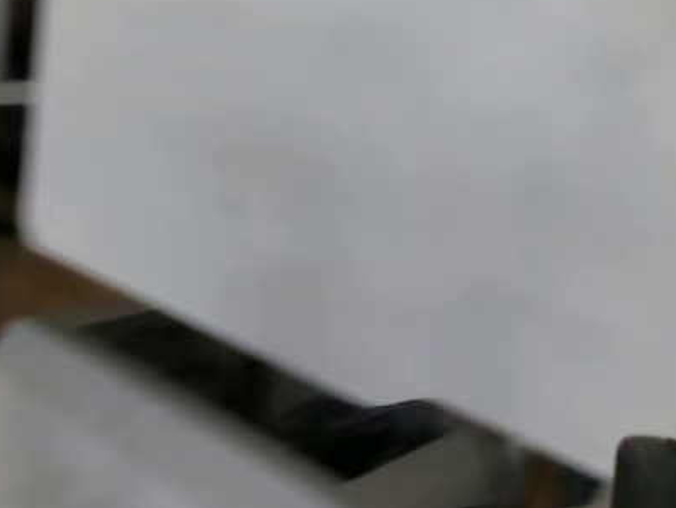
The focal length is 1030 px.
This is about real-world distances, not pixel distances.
Let me check the distance from the spot at pixel (391, 395) to the spot at pixel (41, 293). No need to be exact. Use a full sentence.

The estimated distance from the spot at pixel (41, 293) to the spot at pixel (391, 395) is 154 cm.

Let me check the distance from the spot at pixel (31, 296) to the spot at pixel (233, 135). No need to be exact. Use a full sentence.

The estimated distance from the spot at pixel (233, 135) to the spot at pixel (31, 296) is 148 cm.

Let me check the distance from the spot at pixel (214, 240) to the spot at pixel (644, 289). No need to be exact. Use a full sentence.

The estimated distance from the spot at pixel (644, 289) to the spot at pixel (214, 240) is 32 cm.

Which lies at a shorter distance from the camera: the spot at pixel (214, 240) or the spot at pixel (644, 289)? Use a full sentence.

Measured from the camera, the closer of the spot at pixel (214, 240) and the spot at pixel (644, 289) is the spot at pixel (644, 289).

At what distance from the camera does the spot at pixel (233, 135) appear? No need to be exact. Use a full sentence.

The estimated depth of the spot at pixel (233, 135) from the camera is 73 cm.

what is distance of the spot at pixel (391, 395) to the camera
No need to be exact. Use a full sentence.

The spot at pixel (391, 395) has a depth from the camera of 67 cm.

Of the spot at pixel (308, 374) and the spot at pixel (41, 293), which has the smaller depth? Use a full sentence.

Of the two, the spot at pixel (308, 374) and the spot at pixel (41, 293), the one nearest the camera is the spot at pixel (308, 374).

Looking at this photo, what's the depth of the spot at pixel (31, 296)? No need to be exact. Use a full sentence.

The z-distance from the camera to the spot at pixel (31, 296) is 210 cm.

